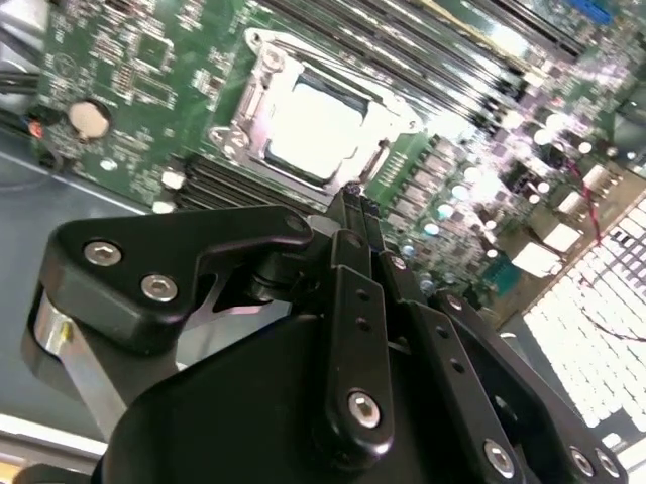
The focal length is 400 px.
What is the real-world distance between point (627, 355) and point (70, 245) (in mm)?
220

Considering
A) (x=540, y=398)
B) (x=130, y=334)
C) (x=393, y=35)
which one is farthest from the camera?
(x=393, y=35)

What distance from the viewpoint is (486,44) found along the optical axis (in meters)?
0.20

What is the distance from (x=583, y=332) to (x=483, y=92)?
0.14m

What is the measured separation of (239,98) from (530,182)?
0.17 metres

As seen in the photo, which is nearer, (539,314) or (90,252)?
(90,252)

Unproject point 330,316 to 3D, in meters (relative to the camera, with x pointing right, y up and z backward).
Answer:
(0.002, -0.016, -0.083)

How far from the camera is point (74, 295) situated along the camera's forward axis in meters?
0.07

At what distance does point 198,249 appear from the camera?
0.08 m

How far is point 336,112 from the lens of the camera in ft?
0.69

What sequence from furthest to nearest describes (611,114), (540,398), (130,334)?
(611,114)
(540,398)
(130,334)

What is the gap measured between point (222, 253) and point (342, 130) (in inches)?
5.70

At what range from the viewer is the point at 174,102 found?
0.22 meters

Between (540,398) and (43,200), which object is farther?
(43,200)

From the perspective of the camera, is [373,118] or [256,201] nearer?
[373,118]

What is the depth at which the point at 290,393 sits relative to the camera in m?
0.07

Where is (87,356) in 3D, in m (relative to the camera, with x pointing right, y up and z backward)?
(-0.040, -0.020, -0.068)

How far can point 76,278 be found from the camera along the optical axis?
66mm

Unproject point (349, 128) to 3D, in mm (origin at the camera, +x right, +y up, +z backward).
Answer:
(15, 60, -215)

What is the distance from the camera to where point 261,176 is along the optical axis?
0.786 feet

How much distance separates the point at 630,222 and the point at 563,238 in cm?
3.2

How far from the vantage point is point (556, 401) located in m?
0.09

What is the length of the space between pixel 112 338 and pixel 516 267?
0.824 feet
